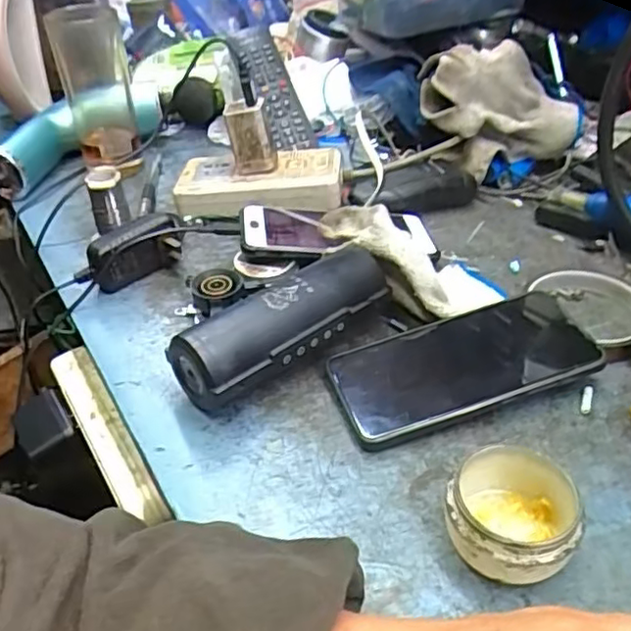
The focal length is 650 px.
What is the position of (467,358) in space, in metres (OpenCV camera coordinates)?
(0.096, 0.027, 0.406)

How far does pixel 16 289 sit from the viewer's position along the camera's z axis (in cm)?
63.8

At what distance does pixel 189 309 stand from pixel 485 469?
25.2cm

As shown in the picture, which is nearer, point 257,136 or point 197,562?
point 197,562

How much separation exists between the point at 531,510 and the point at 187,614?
0.188 meters

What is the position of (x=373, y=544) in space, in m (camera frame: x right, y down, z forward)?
(0.030, 0.117, 0.330)

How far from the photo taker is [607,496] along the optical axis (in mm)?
347

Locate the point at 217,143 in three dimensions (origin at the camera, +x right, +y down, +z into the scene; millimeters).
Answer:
(-111, -194, 729)

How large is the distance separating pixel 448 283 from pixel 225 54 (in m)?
0.388

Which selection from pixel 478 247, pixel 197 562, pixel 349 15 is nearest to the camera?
pixel 197 562

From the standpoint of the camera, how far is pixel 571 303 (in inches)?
18.91

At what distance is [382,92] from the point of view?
25.89 inches

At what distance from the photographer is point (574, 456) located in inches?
14.59

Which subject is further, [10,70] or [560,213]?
[10,70]

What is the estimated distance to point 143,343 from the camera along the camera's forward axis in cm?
46.4

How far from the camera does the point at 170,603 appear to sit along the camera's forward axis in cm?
22.8

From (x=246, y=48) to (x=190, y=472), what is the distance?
48.3 centimetres

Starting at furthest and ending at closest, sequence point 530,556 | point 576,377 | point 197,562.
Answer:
point 576,377, point 530,556, point 197,562

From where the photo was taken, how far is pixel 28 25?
0.652m

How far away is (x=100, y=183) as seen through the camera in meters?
0.526

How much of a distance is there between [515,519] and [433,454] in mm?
61

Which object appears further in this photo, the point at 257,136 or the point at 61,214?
the point at 61,214

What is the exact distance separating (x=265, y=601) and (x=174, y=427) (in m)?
0.184
